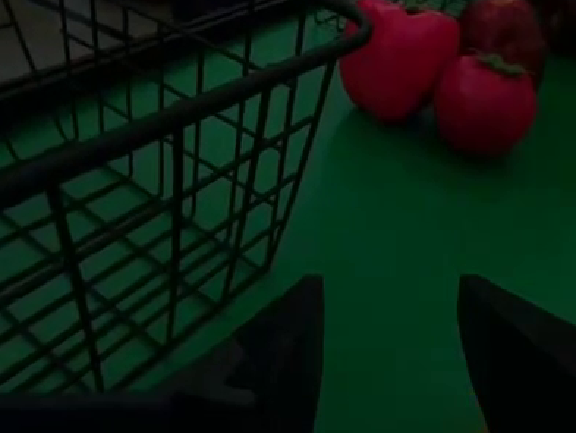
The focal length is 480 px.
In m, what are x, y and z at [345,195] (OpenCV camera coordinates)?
(0.034, -0.012, 0.277)

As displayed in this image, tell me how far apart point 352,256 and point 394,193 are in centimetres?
6.2

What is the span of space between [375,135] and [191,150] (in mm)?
124

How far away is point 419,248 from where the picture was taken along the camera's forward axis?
0.25 meters

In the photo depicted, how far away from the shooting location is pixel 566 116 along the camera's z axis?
1.204 feet

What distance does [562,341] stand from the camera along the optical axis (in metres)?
0.07

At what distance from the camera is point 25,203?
26.2 centimetres

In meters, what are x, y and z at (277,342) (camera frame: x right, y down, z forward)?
(-0.001, 0.019, 0.073)

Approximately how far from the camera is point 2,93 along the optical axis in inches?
12.47

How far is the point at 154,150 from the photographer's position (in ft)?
0.99

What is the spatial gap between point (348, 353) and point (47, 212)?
0.17m

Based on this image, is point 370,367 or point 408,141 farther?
point 408,141

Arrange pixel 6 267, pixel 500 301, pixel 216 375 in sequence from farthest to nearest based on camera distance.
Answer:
pixel 6 267, pixel 500 301, pixel 216 375

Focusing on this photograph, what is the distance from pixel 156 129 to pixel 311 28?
1.367ft

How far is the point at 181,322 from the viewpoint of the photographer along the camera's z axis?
0.686 feet

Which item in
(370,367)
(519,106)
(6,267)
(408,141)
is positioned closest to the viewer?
(370,367)

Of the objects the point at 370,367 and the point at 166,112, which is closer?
the point at 166,112

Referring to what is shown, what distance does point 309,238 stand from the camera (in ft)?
0.82

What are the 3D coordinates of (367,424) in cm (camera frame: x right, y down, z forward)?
(3.0, 7.8, 17.5)

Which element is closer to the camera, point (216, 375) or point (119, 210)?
point (216, 375)

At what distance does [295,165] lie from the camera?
0.978ft

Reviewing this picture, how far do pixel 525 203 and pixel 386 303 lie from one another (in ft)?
0.42

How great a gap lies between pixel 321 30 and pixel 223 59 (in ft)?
0.40
